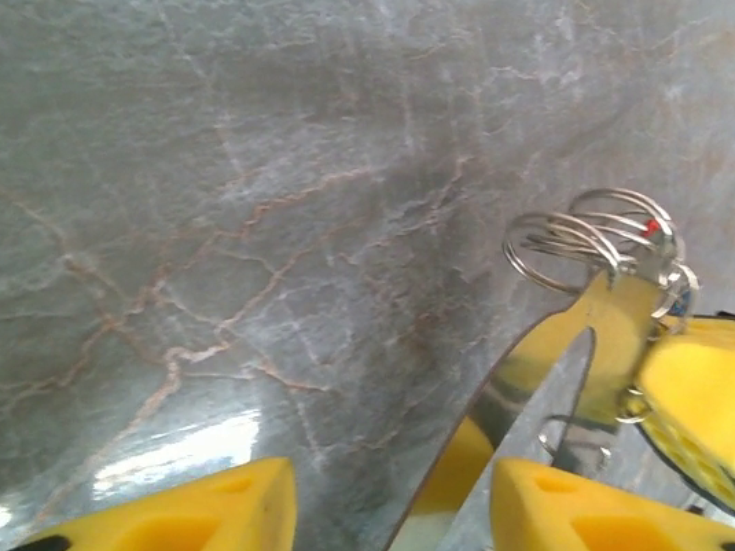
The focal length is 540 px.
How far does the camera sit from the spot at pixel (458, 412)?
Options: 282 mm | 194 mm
194 mm
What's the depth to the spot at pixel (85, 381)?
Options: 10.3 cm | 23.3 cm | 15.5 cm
10.3 cm
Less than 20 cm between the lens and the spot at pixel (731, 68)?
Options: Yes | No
No
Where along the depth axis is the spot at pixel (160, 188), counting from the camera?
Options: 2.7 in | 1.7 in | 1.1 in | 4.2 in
4.2 in
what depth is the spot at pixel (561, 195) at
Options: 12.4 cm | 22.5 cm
22.5 cm
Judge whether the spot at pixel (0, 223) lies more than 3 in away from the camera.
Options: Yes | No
Yes
